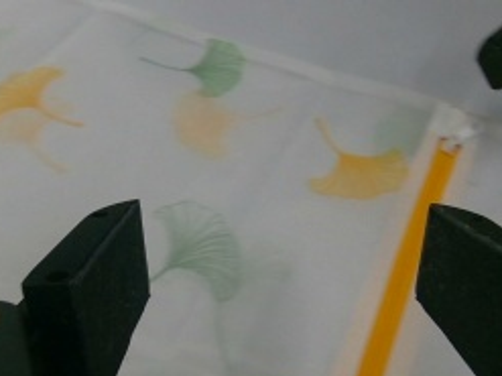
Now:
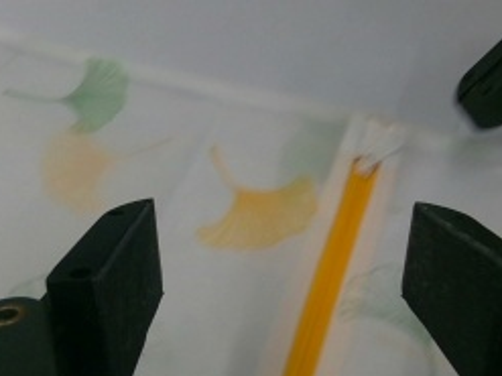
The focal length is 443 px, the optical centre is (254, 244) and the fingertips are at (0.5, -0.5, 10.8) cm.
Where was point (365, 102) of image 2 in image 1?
[448, 93]
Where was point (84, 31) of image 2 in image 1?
[204, 17]
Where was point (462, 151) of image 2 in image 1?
out of view
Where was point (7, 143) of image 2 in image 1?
[142, 99]
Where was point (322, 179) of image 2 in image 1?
[411, 152]
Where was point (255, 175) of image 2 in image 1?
[354, 143]
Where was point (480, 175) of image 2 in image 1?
out of view
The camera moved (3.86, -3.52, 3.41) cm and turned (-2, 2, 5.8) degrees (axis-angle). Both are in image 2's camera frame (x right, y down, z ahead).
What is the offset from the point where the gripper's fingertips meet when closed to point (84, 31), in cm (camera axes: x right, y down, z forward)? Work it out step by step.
Match in image 1: (204, 17)
Lens distortion: small
Corrected for the turn = (204, 17) rotated by (2, -2, -5.8) degrees = (163, 3)
Shift in x = 163 - 84 = 79 px
Pixels from centre = 163 - 254 = -91 px
Depth = (focal length · move right - pixels from centre · move ahead) / shift = (443 · 3.86 - (-91) · 3.41) / 79 = (1709.98 - (-310.31)) / 79 = 2020.29 / 79 = 25.6 cm
Right of the camera = (x - centre x) · depth / focal length = (84 - 254) · 25.6 / 443 = -9.8 cm
Down from the camera = (y - centre y) · depth / focal length = (31 - 244) · 25.6 / 443 = -12.3 cm
From the fingertips = (right, down, depth) - fingertips = (-9.8, -12.3, 25.6) - (0.5, -0.5, 10.8) = (-10.3, -11.8, 14.8) cm
Is that point where the fingertips would close? no
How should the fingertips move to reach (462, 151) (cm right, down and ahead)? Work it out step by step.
Match in image 1: out of view, so can't triangulate
Depth ≈ 20.4 cm
Right of the camera = (x - centre x) · depth / focal length = (462 - 254) · 20.4 / 443 = 9.6 cm
Down from the camera = (y - centre y) · depth / focal length = (151 - 244) · 20.4 / 443 = -4.3 cm
From the fingertips = (right, down, depth) - fingertips = (9.6, -4.3, 20.4) - (0.5, -0.5, 10.8) = (9.1, -3.8, 9.6) cm
Is that point where the fingertips would close? no
